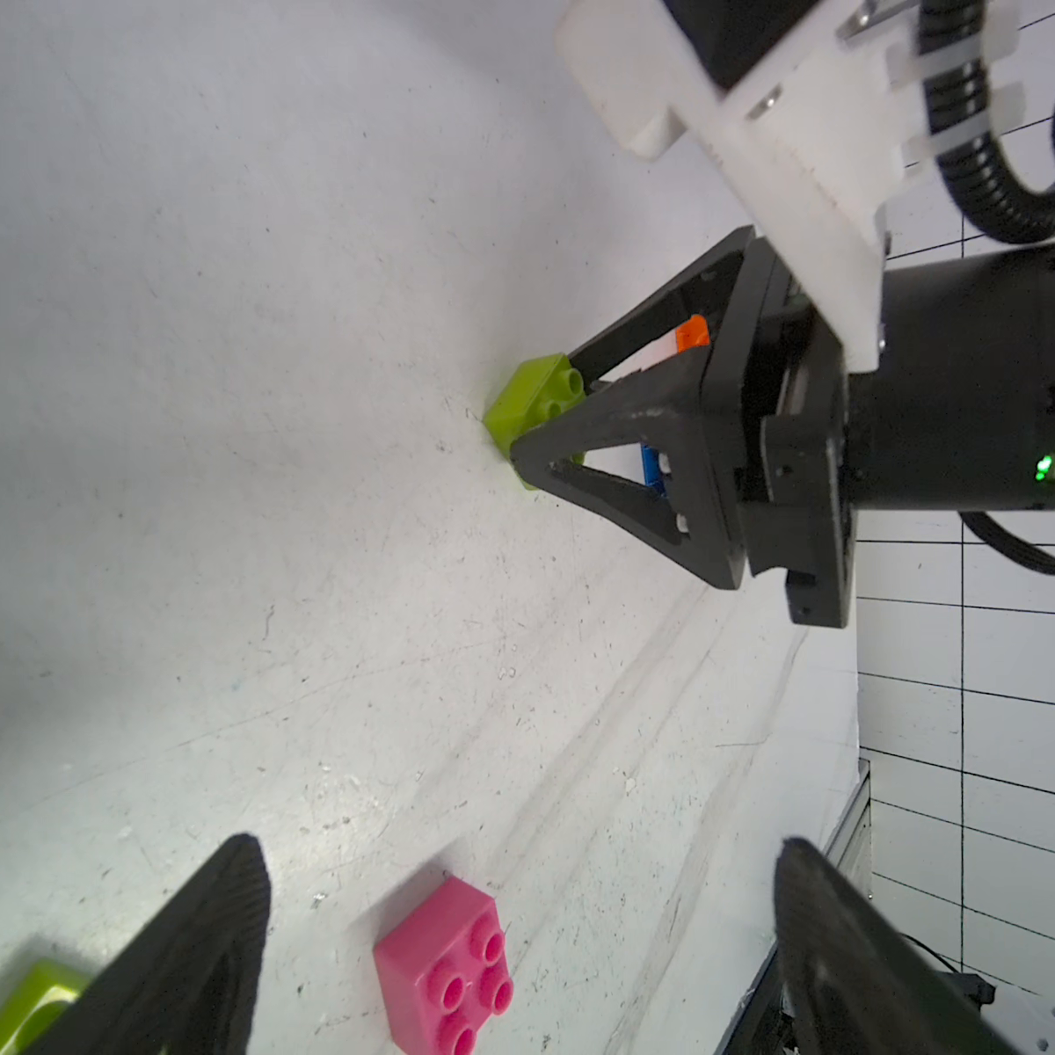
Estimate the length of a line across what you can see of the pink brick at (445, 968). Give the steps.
True span ≈ 3.6 cm
Opposite edges: (380, 983), (505, 955)
Apparent span = √((505 - 380)² + (983 - 955)²) = 128 px
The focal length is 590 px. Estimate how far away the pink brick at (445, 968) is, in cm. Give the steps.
Distance = focal length × true span / apparent span = 590 × 3.6 / 128 = 16.6 cm
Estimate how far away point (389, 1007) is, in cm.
16.9
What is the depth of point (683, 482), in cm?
15.1
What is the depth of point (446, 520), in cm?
18.7
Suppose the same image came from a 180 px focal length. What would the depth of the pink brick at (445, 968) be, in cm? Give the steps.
Distance = focal length × true span / apparent span = 180 × 3.6 / 128 = 5.1 cm
